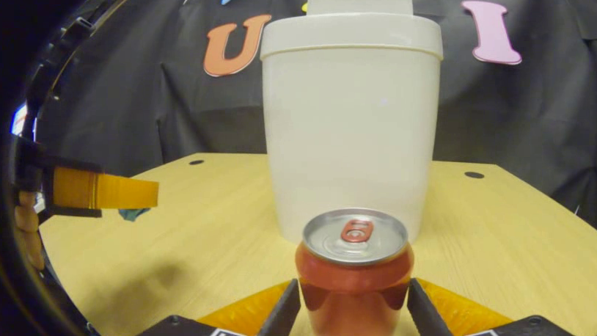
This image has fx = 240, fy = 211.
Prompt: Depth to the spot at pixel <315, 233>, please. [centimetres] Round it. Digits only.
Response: 12

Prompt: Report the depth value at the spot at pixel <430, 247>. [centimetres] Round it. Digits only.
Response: 24

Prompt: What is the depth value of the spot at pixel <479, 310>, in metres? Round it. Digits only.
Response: 0.07

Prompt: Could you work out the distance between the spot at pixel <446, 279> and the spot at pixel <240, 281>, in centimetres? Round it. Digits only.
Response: 22

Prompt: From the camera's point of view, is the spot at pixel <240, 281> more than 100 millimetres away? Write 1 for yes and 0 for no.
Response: 1

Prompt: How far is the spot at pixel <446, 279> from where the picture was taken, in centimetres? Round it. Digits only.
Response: 18

